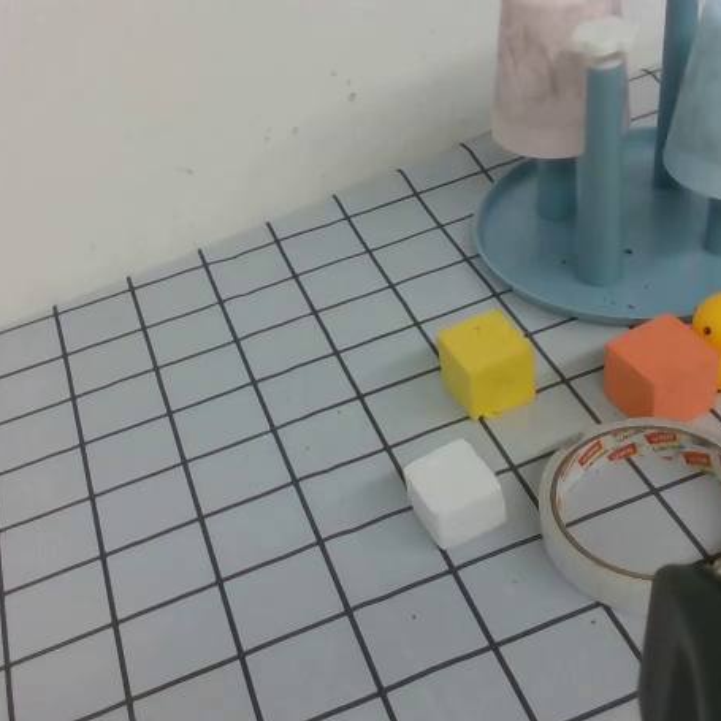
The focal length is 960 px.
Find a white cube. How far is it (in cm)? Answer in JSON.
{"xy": [453, 490], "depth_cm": 41.2}
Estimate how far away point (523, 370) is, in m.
0.46
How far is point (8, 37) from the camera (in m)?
0.51
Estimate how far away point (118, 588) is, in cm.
43.5
